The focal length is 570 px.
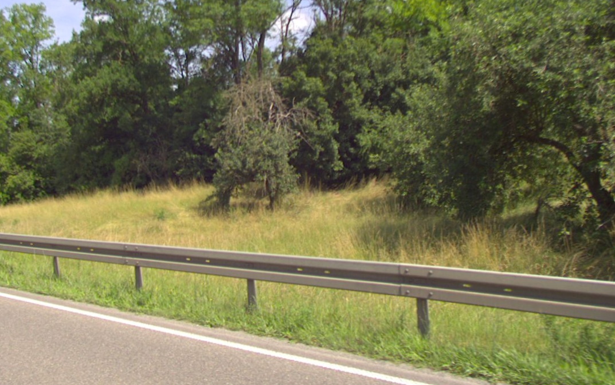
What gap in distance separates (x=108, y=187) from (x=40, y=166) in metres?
15.7

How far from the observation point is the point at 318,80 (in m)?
34.7

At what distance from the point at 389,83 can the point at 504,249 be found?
2159cm

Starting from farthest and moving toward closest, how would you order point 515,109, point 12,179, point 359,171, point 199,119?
point 12,179 > point 199,119 > point 359,171 > point 515,109

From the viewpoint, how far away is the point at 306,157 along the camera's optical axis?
107 ft

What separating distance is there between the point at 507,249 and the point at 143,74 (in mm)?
37520

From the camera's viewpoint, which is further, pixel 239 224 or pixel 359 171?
pixel 359 171

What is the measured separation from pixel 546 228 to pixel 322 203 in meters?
15.6

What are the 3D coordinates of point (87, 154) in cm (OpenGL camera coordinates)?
(-2021, 344, -5032)

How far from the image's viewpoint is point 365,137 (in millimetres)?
33118

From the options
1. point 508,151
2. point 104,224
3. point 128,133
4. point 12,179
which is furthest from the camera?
point 12,179

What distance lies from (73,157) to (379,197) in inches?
1254

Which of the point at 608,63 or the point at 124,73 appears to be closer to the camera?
the point at 608,63

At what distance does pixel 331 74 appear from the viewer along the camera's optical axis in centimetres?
3289

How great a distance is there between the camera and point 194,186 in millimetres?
38167

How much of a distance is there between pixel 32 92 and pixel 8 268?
56.3 m

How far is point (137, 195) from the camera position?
43.9 m

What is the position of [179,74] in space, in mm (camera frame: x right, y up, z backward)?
(-13203, 11884, -57601)

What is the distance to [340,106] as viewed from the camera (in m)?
37.6

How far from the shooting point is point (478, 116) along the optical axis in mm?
16663

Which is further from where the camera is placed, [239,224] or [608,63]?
[239,224]

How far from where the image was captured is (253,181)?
29.1 meters

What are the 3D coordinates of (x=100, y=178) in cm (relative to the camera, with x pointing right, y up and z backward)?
(-1811, 115, -4806)
